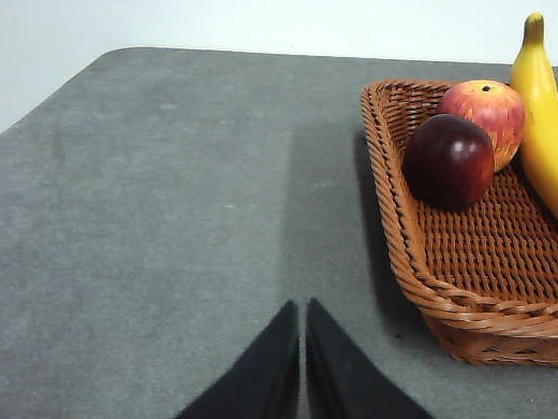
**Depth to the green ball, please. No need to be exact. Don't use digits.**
No green ball in this image

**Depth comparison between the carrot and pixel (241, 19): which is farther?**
Not found

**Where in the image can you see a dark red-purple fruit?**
(448, 161)

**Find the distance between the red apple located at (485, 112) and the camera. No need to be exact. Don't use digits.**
Fourteen inches

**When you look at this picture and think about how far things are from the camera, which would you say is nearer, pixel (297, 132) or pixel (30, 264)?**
Pixel (30, 264)

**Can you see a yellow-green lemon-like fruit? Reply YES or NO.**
NO

